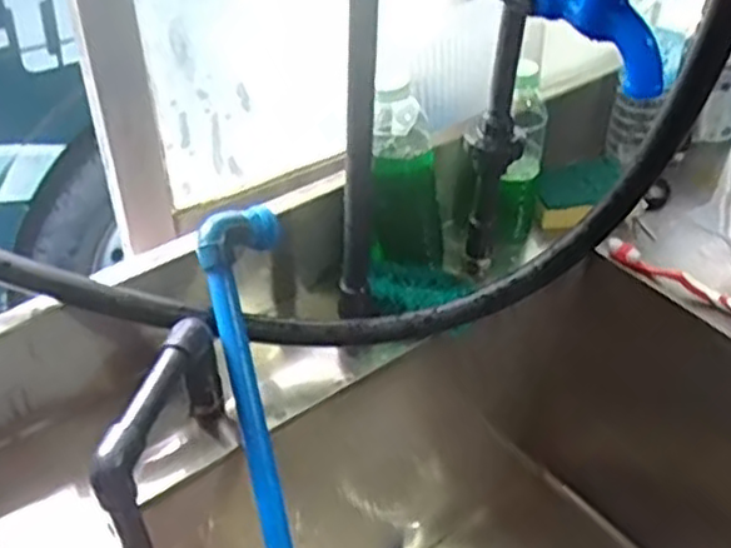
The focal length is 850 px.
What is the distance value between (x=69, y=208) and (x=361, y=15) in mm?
1021

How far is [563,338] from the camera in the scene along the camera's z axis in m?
0.887

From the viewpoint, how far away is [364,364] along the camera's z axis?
736 mm

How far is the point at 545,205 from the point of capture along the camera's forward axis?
850 mm

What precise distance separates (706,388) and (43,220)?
42.63 inches

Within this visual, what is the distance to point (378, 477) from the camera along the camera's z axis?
3.657 feet

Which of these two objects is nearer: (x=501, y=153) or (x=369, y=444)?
(x=501, y=153)

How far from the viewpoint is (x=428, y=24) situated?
2.646 feet

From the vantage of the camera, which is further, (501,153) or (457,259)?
(457,259)

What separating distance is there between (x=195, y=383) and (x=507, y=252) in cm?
35.2

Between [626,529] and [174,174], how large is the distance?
65.6 cm

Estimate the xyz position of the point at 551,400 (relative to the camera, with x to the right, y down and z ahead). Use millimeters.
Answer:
(213, 145, 970)

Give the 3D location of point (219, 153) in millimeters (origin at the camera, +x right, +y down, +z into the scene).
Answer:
(-140, -116, 823)

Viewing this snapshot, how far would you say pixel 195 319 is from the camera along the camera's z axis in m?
0.623

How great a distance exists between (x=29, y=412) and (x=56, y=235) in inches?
34.44

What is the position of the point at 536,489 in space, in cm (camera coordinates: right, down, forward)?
(20.3, 25.6, 100.7)

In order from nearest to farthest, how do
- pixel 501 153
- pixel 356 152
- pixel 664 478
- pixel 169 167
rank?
pixel 356 152, pixel 501 153, pixel 169 167, pixel 664 478

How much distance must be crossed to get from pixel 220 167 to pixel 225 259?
8.26 inches

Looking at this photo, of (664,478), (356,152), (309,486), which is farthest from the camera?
(309,486)

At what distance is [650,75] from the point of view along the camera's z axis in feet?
1.366

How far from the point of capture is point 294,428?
1115 millimetres

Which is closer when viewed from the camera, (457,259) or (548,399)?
(457,259)

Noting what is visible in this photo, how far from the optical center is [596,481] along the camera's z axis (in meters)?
1.009
